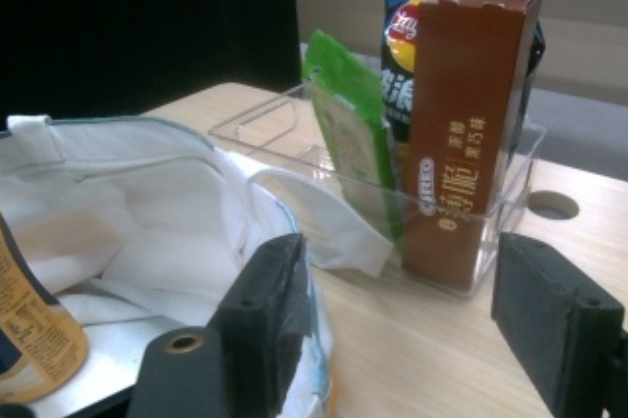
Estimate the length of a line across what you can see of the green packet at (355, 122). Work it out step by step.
Actual span ≈ 15.5 cm
Edges: (325, 34), (397, 240)
Span in pixels = √((397 - 325)² + (240 - 34)²) = 218 px
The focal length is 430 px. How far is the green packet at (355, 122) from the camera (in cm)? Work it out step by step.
Depth = focal length × actual span / span in pixels = 430 × 15.5 / 218 = 30.6 cm
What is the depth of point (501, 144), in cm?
24.5
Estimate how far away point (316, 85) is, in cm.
30.3
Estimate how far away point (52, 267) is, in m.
0.304
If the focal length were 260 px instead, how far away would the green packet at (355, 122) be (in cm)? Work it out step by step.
Depth = focal length × actual span / span in pixels = 260 × 15.5 / 218 = 18.5 cm
